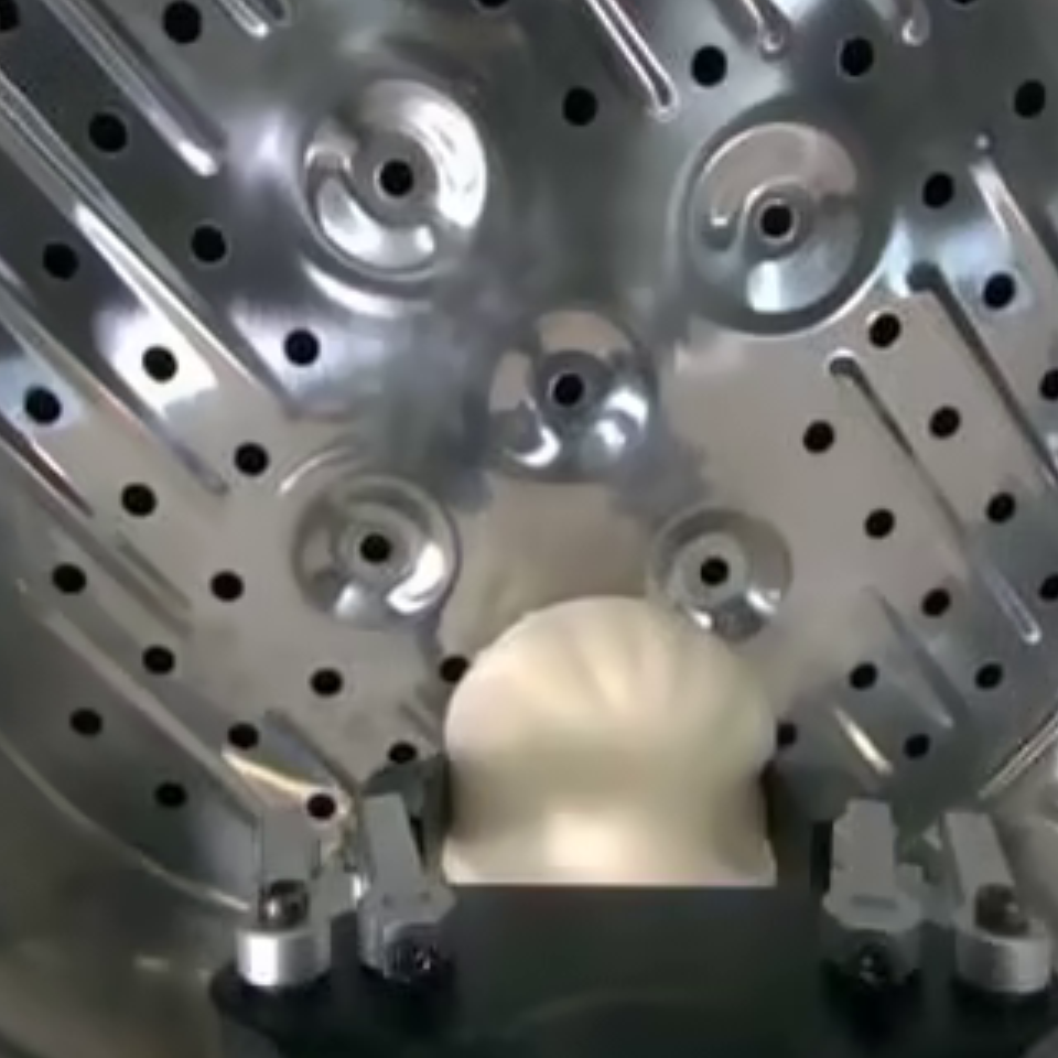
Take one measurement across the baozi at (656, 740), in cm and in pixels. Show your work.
True span ~ 6.9 cm
Edges: (444, 740), (772, 740)
Span in pixels = 772 - 444 = 328 px
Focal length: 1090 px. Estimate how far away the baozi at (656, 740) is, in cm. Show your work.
Distance from the camera = focal length * true span / span in pixels = 1090 * 6.9 / 328 = 22.9 cm
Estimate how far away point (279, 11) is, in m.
0.187
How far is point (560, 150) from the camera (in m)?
0.200
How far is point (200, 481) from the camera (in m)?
0.216
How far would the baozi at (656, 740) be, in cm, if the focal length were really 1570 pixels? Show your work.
Distance from the camera = focal length * true span / span in pixels = 1570 * 6.9 / 328 = 33.0 cm
